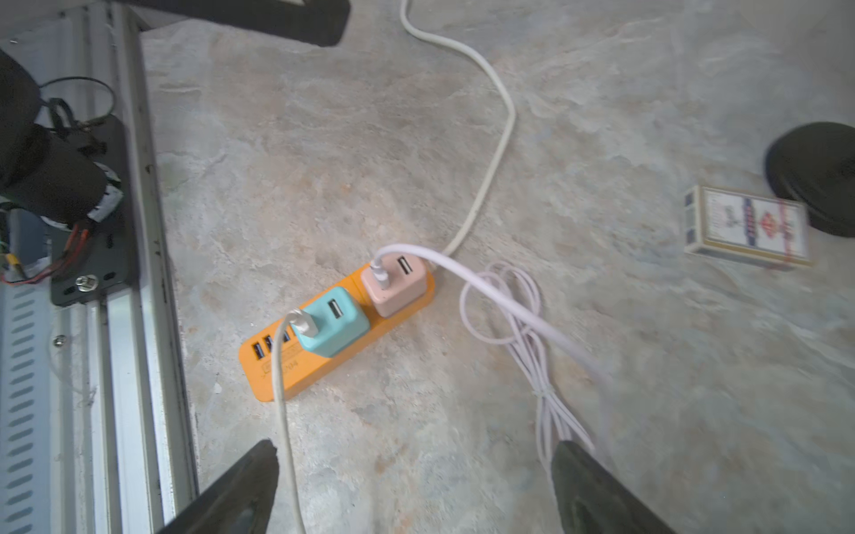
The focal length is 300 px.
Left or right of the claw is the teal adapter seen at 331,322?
left
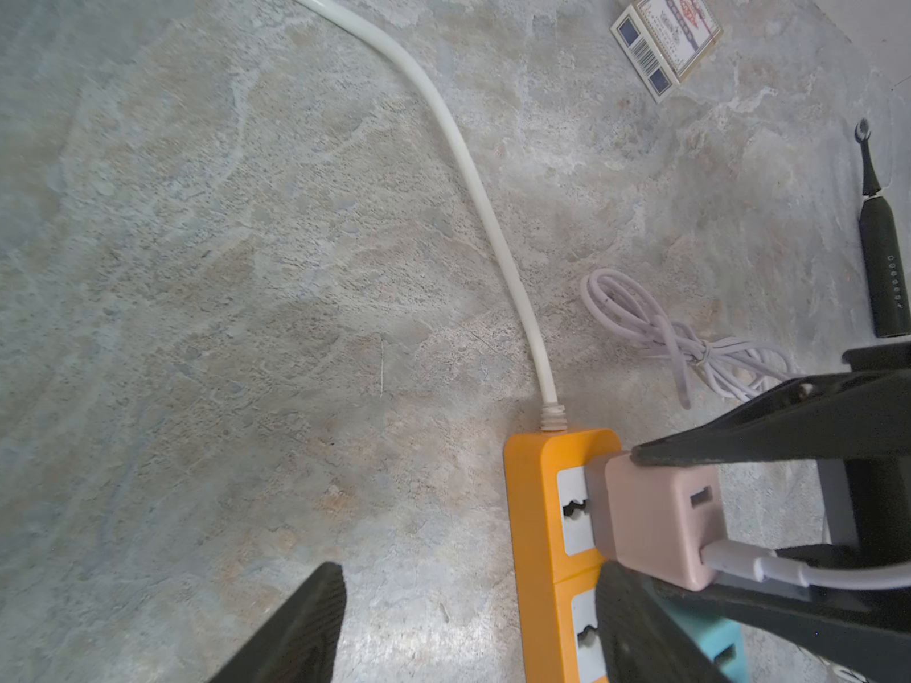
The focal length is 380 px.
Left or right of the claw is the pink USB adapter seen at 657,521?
right
